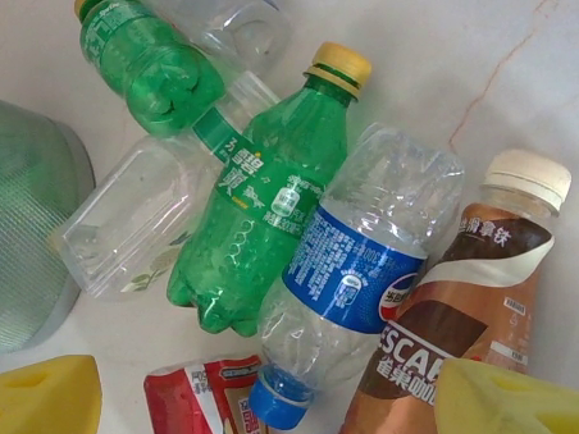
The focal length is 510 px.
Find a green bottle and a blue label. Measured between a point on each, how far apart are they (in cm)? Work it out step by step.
Green bottle: pixel (291, 150), depth ≈ 24.5 cm
Blue label: pixel (350, 278), depth ≈ 21.7 cm
Offset across the image ≈ 6.3 cm
Depth offset = 24.5 − 21.7 = 2.8 cm
Total distance = √(offset across the image² + depth offset²) = √(6.3² + 2.8²) = 6.9 cm
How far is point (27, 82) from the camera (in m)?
0.50
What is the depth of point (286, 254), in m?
0.25
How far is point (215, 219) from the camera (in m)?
0.26
